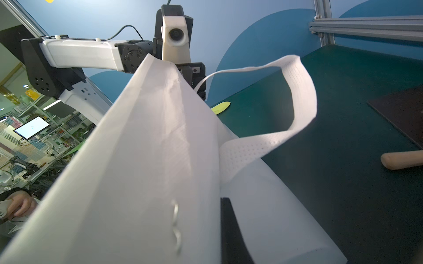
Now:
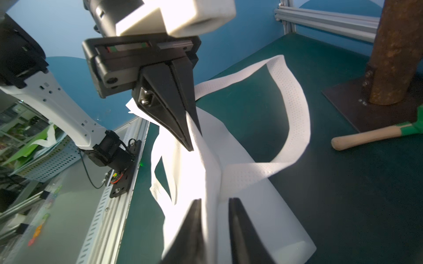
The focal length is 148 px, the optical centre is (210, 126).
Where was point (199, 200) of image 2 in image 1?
moved
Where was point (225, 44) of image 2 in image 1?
[255, 58]
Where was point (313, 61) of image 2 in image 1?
[356, 70]
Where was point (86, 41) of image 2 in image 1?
moved
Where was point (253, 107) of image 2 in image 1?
[281, 118]
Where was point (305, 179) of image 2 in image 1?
[345, 201]
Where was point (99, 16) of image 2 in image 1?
moved
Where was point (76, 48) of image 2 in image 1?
hidden
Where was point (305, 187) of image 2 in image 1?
[344, 210]
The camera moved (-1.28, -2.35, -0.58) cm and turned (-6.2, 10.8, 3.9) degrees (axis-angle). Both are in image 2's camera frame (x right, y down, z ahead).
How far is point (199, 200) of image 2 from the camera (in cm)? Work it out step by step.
Same point in image 1: it moved, so can't triangulate
Depth by eye: about 8.7 cm
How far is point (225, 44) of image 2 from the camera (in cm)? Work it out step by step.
Same point in image 1: (255, 58)
Lens distortion: small, but non-square pixels can throw off triangulation
Depth by eye: about 66.1 cm
